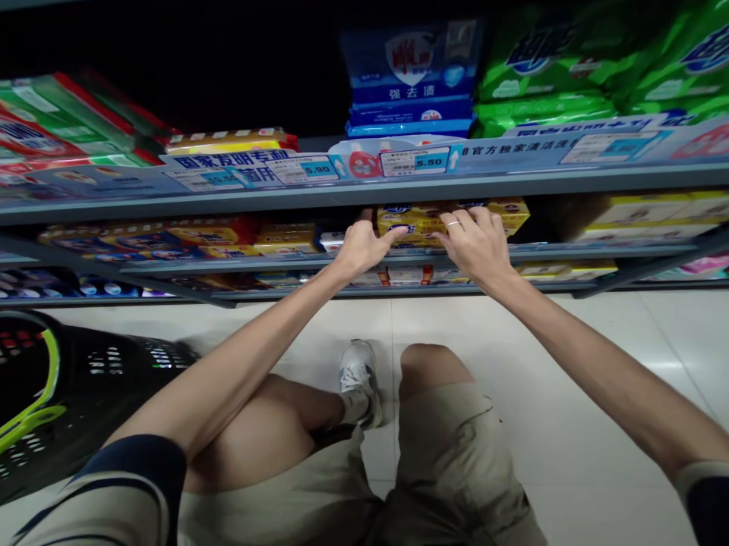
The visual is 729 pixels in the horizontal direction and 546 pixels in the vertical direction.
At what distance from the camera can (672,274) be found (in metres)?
0.486

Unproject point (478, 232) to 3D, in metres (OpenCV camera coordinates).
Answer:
(0.147, -0.070, 0.291)

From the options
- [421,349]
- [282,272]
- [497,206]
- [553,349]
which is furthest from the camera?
[282,272]

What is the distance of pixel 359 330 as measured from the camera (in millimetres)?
766

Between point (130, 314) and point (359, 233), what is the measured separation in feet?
3.897

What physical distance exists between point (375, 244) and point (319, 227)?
0.180 metres

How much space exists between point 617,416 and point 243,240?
1.964 feet

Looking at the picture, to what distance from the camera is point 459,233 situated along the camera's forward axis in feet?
0.972

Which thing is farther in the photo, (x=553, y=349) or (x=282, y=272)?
(x=282, y=272)

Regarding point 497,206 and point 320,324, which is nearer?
point 497,206

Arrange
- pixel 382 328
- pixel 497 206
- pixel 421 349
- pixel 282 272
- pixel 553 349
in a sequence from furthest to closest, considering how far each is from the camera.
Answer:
1. pixel 382 328
2. pixel 282 272
3. pixel 421 349
4. pixel 497 206
5. pixel 553 349

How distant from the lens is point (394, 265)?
0.584 m

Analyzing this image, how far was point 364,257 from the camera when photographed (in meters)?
0.326

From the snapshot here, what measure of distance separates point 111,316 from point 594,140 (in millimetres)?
1500

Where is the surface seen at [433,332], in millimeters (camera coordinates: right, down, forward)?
(220, 252, 728)

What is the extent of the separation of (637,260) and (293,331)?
0.786 m

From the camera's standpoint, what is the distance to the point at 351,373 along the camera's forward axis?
2.073 ft

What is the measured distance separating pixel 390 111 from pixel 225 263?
484mm

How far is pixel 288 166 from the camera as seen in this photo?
25.9 centimetres

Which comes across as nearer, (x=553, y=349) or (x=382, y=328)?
(x=553, y=349)

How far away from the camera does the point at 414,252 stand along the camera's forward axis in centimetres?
44.9

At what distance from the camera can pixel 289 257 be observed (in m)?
0.489

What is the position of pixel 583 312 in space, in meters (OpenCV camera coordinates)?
(0.752, 0.179, 0.735)
